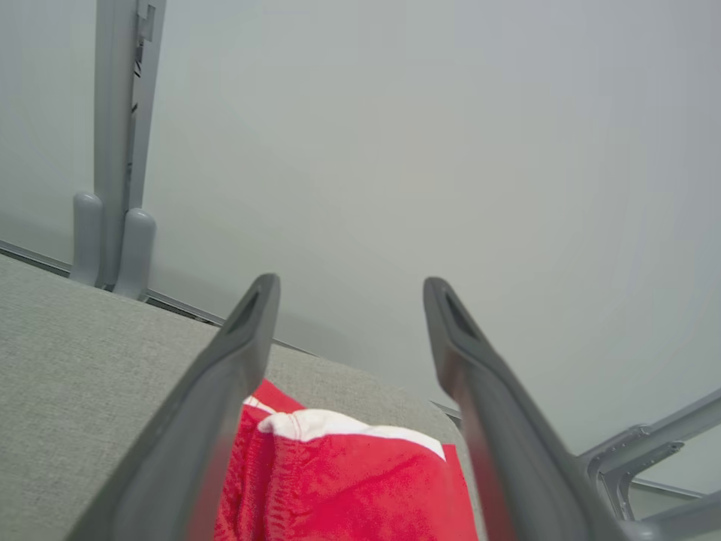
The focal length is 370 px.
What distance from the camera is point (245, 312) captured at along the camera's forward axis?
91 millimetres

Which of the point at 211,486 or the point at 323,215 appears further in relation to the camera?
the point at 323,215

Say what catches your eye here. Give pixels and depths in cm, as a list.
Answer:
- garment [342, 480]: 22.4 cm
- wall [478, 151]: 44.0 cm

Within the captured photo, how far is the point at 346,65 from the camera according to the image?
1.243ft

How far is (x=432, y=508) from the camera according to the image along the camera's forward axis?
0.232 m

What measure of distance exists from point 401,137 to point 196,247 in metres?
0.332

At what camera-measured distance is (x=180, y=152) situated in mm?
442

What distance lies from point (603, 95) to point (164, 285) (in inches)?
25.68

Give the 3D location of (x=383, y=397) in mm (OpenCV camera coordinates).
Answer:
(19, 108, 315)

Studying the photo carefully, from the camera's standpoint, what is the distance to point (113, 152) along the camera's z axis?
44.3 centimetres

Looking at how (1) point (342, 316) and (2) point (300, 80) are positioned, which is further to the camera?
(1) point (342, 316)

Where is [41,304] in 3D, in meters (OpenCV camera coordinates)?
(-0.219, 0.023, 0.243)

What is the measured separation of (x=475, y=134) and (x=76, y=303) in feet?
1.377

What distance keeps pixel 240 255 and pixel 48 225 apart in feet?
0.893

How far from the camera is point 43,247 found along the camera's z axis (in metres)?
0.531

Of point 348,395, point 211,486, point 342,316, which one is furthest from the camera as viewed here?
point 342,316

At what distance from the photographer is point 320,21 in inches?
13.90

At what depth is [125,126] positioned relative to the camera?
1.383ft
